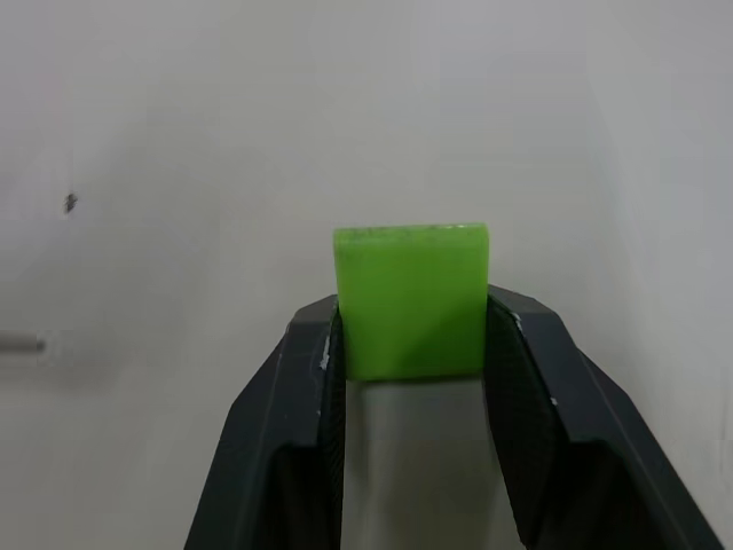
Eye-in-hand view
Q1. How far into the scene is point [361, 494], counting from the camera? Answer in a sentence.
A1. Looking through the camera, point [361, 494] is about 9 cm away.

Q2. What depth does the camera see point [487, 444] at? Answer in a sentence.
A2. Measured from the camera, point [487, 444] is 9 cm away.

Q3. Point [482, 262]: more than 19 cm from the lens or not?
A3. No.

Q4. How far away does point [408, 343] sit from the point where this was shot? Answer in a sentence.
A4. Point [408, 343] appears at a camera distance of 9 cm.

Q5. If I drew a straight line from the light green block at pixel [412, 300] to point [348, 479], how long would it be? Answer in a sentence.
A5. The Euclidean distance from the light green block at pixel [412, 300] to point [348, 479] measures 4 cm.

Q6. Judge whether the light green block at pixel [412, 300] lies more than 10 cm away from the camera.
A6. No.

